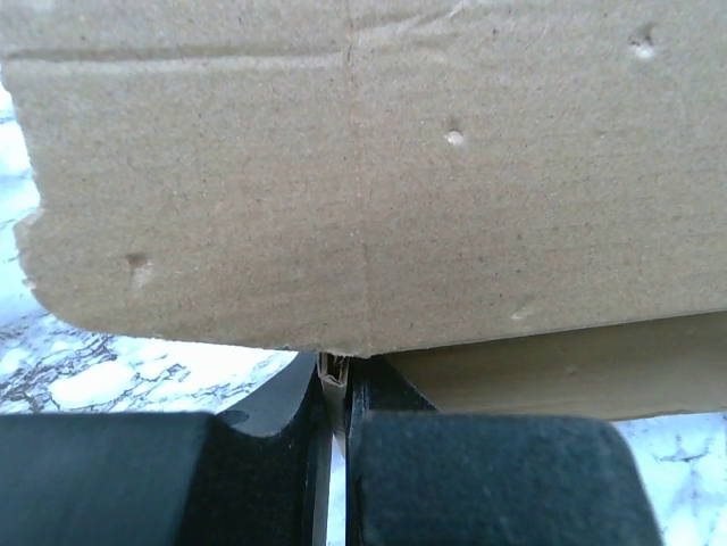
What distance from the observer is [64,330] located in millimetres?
246

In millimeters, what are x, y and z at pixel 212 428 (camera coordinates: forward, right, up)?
(33, -12, -11)

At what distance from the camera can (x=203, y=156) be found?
6.9cm

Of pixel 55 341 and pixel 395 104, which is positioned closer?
pixel 395 104

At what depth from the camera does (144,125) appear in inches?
2.64

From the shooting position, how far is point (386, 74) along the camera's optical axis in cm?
6.7

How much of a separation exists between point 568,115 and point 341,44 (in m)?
0.038

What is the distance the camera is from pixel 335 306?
0.081m

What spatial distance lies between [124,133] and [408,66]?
44 mm

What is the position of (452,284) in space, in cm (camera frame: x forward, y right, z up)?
(8.2, 1.6, -0.1)

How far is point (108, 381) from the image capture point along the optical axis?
0.758 ft

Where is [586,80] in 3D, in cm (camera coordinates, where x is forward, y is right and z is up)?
(7.0, 3.5, 3.1)

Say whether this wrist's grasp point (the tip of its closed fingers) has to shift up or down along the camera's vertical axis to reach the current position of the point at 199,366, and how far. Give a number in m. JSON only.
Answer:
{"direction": "down", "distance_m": 0.028}

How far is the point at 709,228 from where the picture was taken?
8.2cm

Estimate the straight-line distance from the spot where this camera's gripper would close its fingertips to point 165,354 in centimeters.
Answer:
14.0

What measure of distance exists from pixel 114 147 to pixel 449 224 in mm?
55

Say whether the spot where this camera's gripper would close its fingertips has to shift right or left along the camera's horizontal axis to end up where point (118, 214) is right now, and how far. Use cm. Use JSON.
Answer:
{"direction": "left", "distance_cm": 3.2}

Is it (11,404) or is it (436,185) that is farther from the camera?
(11,404)

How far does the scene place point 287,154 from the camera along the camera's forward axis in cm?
7.0

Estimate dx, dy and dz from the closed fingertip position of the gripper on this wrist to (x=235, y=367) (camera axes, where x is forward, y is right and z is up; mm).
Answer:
(89, -64, -29)

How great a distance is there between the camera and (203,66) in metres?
0.066

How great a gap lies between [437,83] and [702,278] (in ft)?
0.212

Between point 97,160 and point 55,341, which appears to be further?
point 55,341

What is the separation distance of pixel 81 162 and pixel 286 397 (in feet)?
0.172
